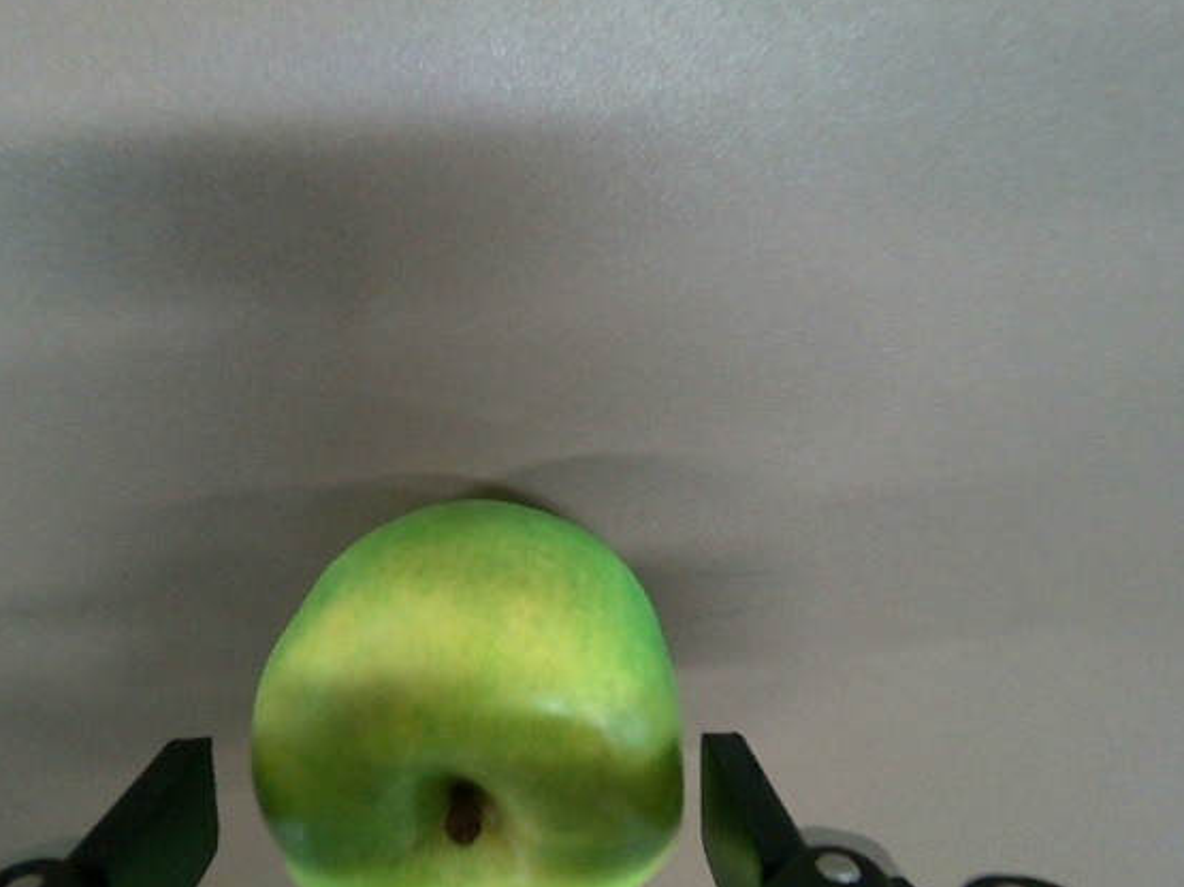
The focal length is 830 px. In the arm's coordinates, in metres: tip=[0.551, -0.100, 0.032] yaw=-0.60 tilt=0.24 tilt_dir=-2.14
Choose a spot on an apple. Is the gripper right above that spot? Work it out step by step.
Apple: at (468, 745)
Where the gripper would land: (458, 751)
Gap right in the picture ≈ 0.004 m
Gap up in the picture ≈ 0.028 m
Picture right, in the arm's axes = (cos(yaw), sin(yaw)) = (cos(-0.60), sin(-0.60)) = (0.825, -0.565)
Picture up, in the arm's axes = (-sin(yaw), cos(yaw)) = (0.565, 0.825)
Move = gap right * picture right + gap up * picture up = 0.004 * (0.825, -0.565) + 0.028 * (0.565, 0.825) = (0.019, 0.021) m
New position = tip + move = (0.551, -0.100) + (0.019, 0.021) = (0.570, -0.079) m
Length of the move = sqrt(0.019^2 + 0.021^2) = 0.028 m
Lined up (within 0.02 m)? 0.028 >= 0.02, so no
